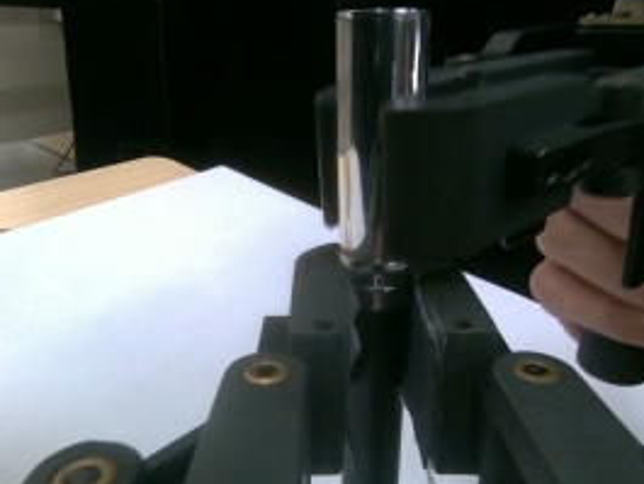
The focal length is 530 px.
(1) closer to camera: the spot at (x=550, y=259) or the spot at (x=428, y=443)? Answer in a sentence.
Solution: Comparing the spot at (x=550, y=259) with the spot at (x=428, y=443), the nearer to the camera is the spot at (x=428, y=443).
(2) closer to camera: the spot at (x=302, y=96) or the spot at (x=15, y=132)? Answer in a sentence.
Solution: Comparing the spot at (x=302, y=96) with the spot at (x=15, y=132), the nearer to the camera is the spot at (x=302, y=96).
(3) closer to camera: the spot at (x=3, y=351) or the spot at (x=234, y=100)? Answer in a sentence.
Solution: Comparing the spot at (x=3, y=351) with the spot at (x=234, y=100), the nearer to the camera is the spot at (x=3, y=351).
